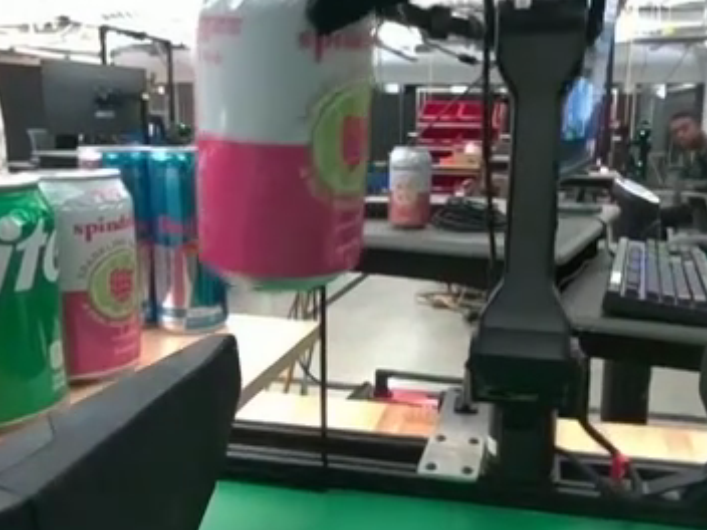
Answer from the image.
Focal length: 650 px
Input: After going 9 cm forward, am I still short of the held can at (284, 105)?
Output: yes
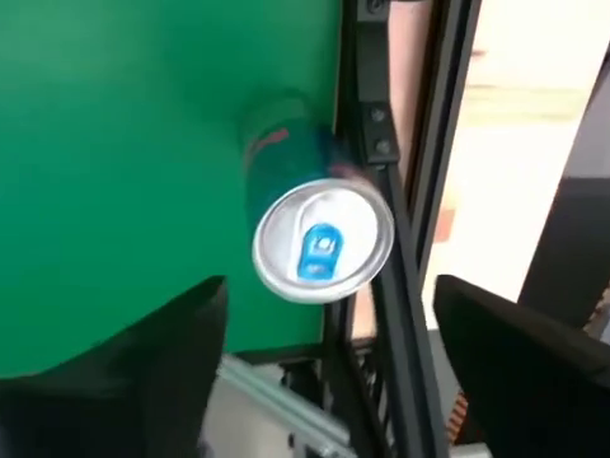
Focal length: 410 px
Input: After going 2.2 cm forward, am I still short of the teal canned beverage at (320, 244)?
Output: yes
